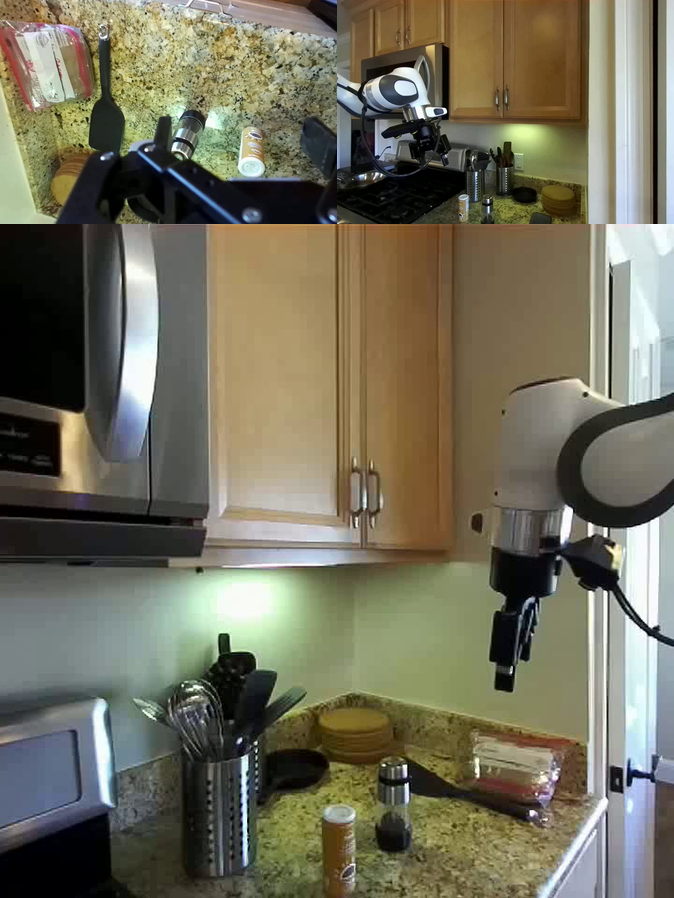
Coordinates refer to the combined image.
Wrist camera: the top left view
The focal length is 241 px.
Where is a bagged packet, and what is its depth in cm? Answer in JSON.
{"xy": [46, 65], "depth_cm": 49.9}
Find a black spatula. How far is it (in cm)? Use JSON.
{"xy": [105, 119], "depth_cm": 62.4}
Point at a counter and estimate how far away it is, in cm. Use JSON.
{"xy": [282, 92], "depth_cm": 49.6}
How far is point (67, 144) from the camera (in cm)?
71.4
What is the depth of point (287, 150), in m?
0.559
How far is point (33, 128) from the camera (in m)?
0.618
